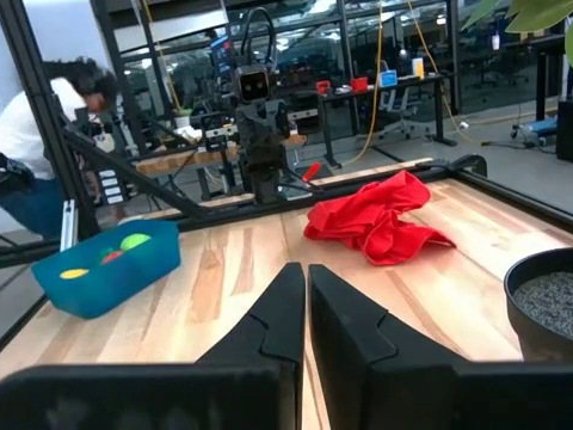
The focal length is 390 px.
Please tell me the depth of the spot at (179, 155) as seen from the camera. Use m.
1.721 meters
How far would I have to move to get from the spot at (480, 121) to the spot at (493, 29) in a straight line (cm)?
100.4 centimeters
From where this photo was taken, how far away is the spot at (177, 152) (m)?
1.787 meters
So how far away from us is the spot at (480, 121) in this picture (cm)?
465.7 centimeters
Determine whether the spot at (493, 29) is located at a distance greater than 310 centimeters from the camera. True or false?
true
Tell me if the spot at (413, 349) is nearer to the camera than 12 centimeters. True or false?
true
